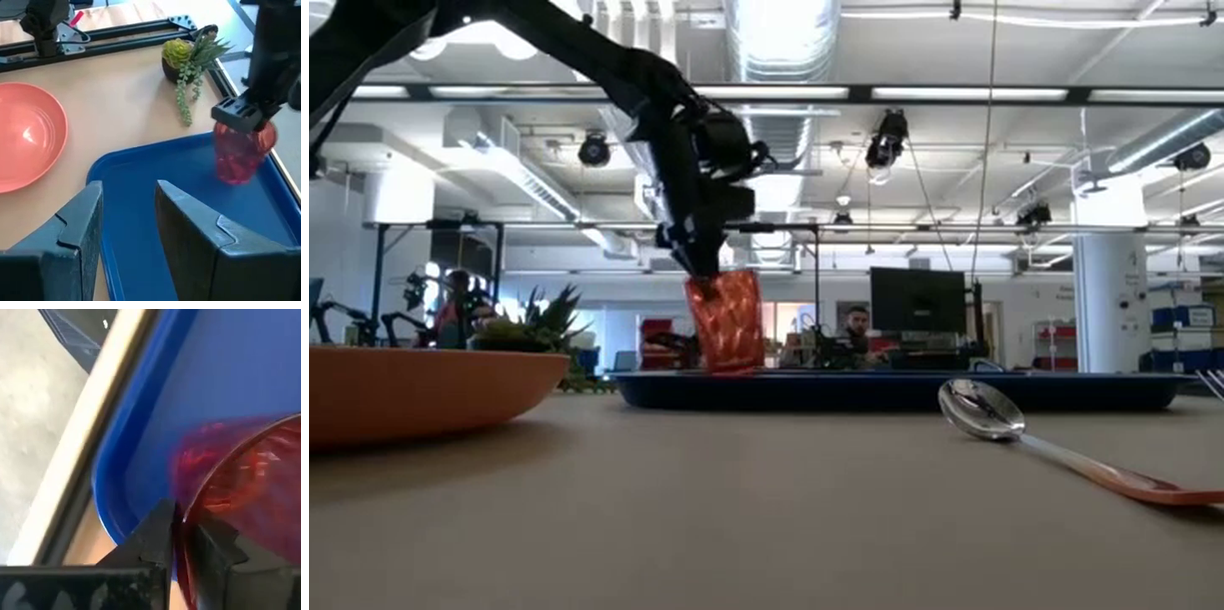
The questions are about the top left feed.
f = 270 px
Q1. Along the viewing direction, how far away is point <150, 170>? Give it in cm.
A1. 54.9cm

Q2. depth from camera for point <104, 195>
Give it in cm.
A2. 51.1cm

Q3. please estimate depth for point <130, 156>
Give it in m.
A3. 0.548m

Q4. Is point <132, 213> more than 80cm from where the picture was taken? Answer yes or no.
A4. No

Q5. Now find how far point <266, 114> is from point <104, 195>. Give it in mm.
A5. 302mm

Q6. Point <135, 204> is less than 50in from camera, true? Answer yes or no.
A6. Yes

